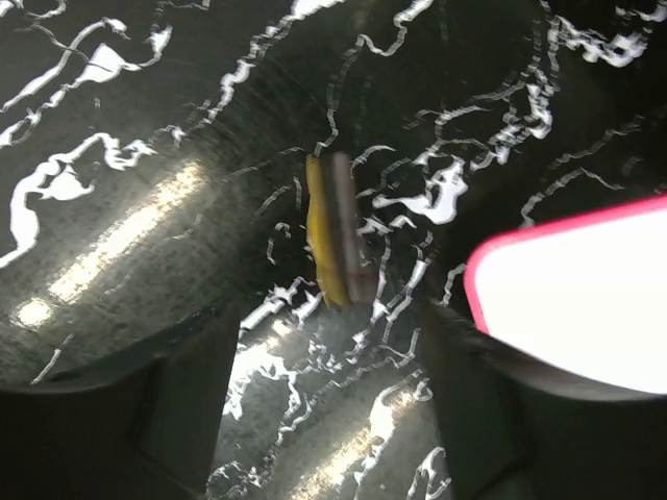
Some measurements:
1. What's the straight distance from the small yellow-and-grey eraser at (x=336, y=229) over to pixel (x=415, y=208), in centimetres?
Approximately 5 centimetres.
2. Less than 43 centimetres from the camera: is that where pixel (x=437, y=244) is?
yes
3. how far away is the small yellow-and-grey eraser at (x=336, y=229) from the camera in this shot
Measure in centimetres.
Approximately 23 centimetres.
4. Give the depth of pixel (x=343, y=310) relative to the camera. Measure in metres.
I'd say 0.23 metres.
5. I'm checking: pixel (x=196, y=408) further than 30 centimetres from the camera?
no
